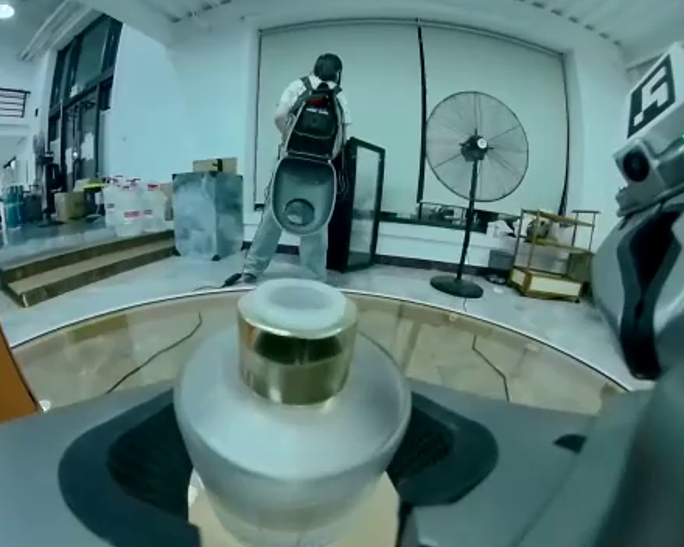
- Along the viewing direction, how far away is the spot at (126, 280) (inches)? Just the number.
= 48.1
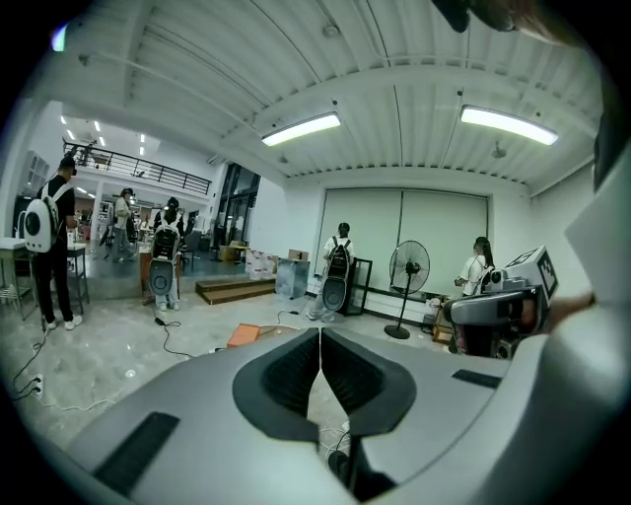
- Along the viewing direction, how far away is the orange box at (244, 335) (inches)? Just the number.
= 31.4
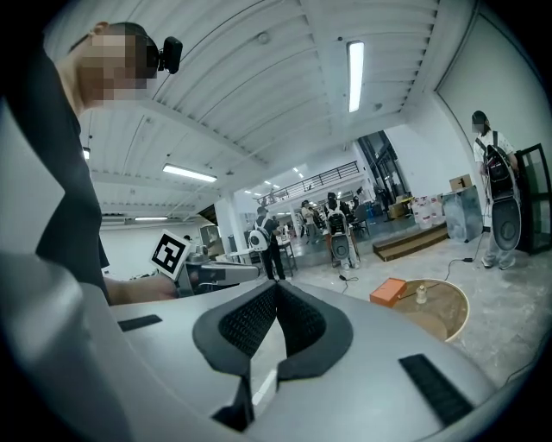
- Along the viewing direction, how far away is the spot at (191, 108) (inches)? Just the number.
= 48.9
